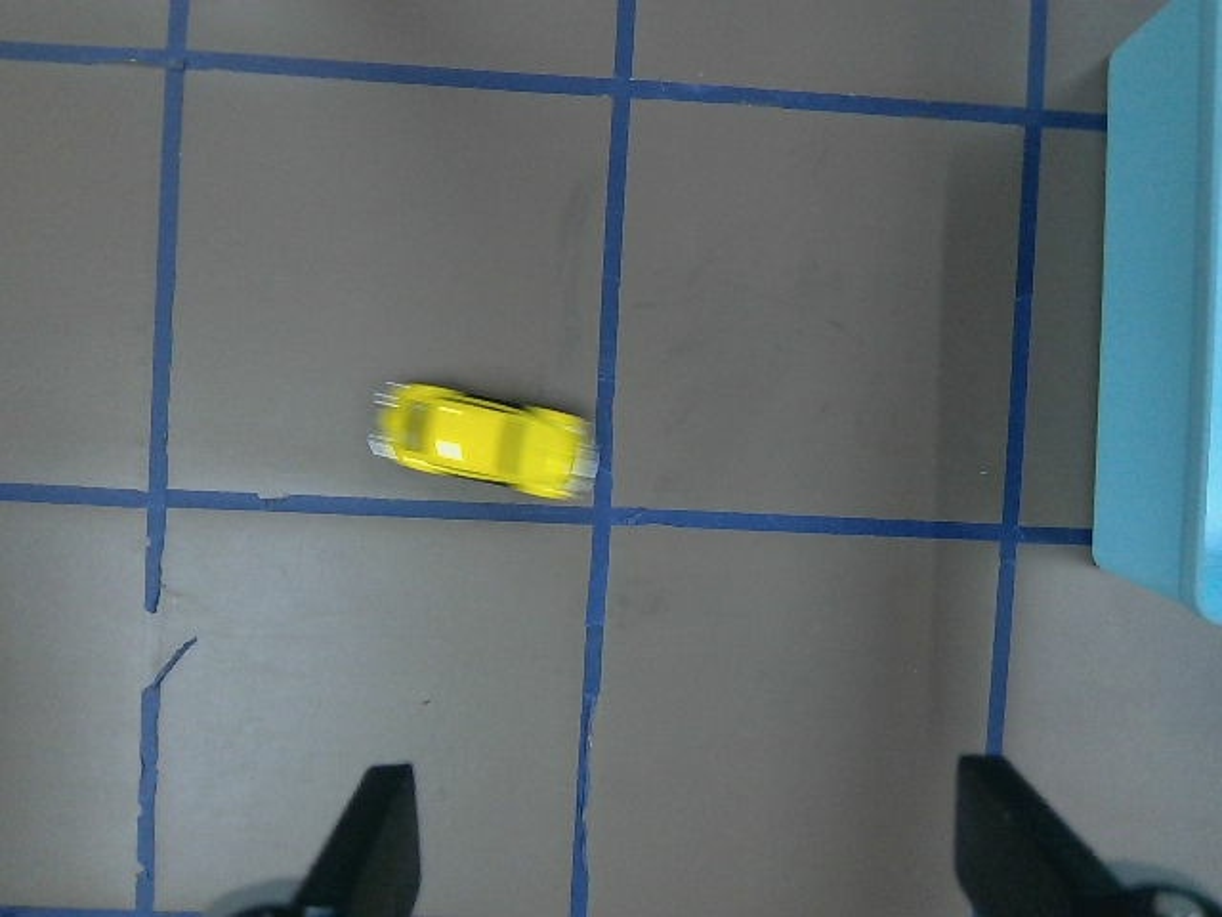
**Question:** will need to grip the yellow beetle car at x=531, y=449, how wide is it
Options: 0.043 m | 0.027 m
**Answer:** 0.043 m

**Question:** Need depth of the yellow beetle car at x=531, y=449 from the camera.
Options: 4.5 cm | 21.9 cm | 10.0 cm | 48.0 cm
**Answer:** 48.0 cm

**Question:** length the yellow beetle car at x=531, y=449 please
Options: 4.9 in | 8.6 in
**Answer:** 4.9 in

